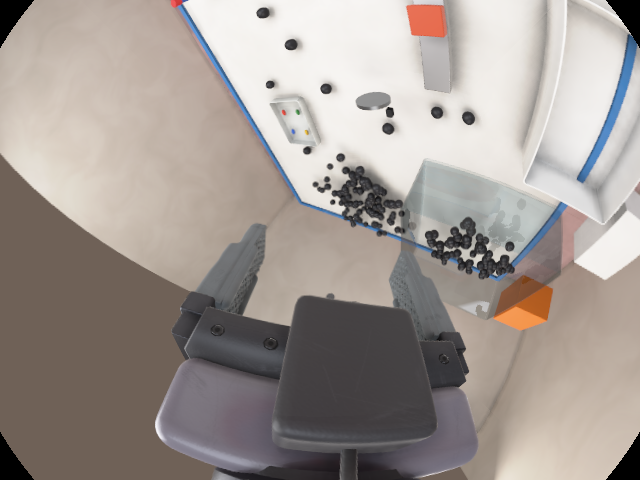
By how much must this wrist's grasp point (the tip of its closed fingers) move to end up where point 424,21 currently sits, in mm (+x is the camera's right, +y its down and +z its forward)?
(135, -309, 21)

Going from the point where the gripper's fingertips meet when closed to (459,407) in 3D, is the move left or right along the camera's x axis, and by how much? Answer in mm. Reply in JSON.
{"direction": "right", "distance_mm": 35}

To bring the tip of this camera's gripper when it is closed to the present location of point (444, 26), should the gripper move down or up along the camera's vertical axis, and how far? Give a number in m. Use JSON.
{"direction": "up", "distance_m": 0.305}

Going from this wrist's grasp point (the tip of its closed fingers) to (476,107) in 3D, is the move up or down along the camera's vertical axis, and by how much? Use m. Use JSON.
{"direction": "up", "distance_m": 0.269}

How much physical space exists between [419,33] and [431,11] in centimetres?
4.3

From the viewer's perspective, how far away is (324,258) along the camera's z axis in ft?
8.251

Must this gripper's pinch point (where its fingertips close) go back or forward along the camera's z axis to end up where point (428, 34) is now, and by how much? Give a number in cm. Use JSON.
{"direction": "forward", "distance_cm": 3.6}

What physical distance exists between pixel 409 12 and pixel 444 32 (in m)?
0.056

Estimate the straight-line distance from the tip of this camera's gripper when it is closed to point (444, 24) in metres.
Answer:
0.350

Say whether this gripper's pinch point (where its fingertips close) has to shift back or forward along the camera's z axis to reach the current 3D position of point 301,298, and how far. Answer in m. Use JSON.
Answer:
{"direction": "back", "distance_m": 0.103}

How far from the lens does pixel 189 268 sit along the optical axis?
86.83 inches

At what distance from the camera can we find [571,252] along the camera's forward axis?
927mm

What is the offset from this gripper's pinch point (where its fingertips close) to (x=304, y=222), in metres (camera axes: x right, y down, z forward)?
(-0.206, -0.234, 2.707)

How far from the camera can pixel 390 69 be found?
0.353 metres

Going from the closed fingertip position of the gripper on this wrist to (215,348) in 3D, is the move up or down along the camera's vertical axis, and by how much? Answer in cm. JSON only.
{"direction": "down", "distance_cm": 2.2}

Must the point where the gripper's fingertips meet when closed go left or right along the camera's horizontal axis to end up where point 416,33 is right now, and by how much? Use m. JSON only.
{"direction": "right", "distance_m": 0.129}

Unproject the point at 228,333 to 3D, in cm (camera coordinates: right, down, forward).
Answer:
(-2.9, 2.9, 6.3)

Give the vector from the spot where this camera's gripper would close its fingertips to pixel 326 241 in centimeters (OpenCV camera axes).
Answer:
(6.7, 0.7, 246.1)

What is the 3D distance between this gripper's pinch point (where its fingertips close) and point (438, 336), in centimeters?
9.1

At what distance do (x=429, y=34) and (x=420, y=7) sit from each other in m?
0.044
